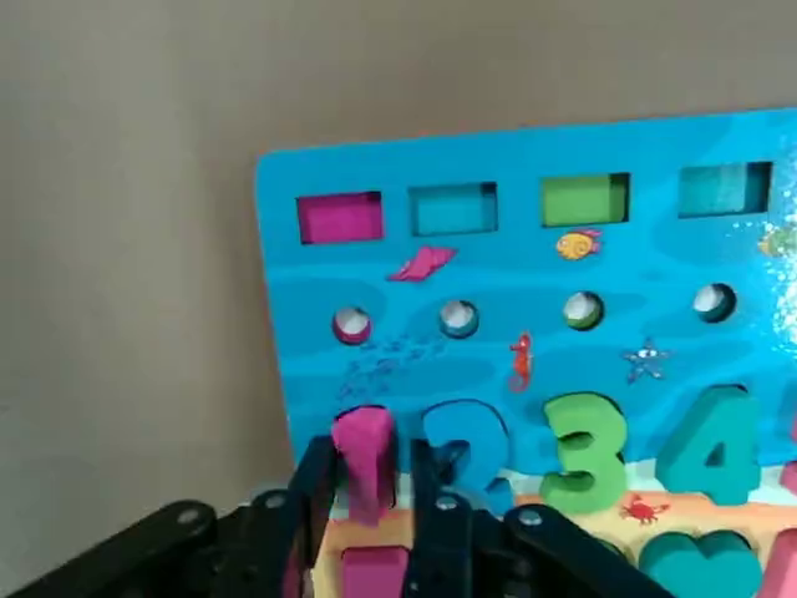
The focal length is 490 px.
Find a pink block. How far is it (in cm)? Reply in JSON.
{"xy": [364, 430], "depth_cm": 14.4}
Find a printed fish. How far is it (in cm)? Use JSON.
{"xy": [577, 243], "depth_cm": 14.6}
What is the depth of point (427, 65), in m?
0.139
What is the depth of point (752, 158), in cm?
13.9
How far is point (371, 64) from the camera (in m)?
0.139
